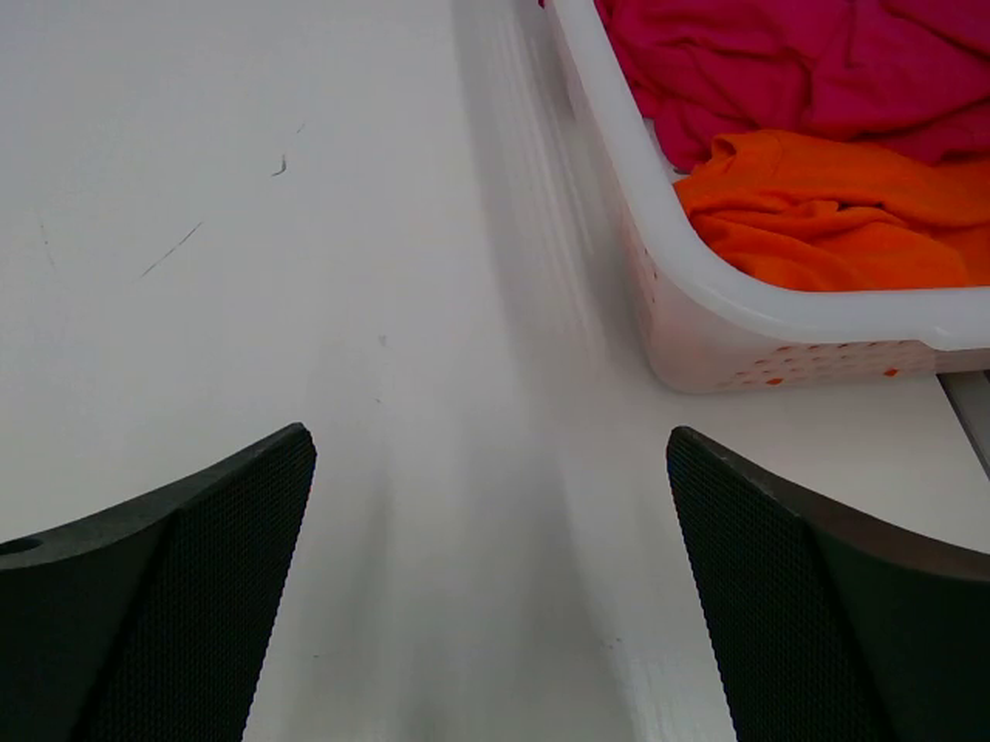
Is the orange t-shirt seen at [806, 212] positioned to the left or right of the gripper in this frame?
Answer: right
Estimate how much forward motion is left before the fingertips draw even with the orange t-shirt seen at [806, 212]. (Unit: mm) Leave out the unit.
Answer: 94
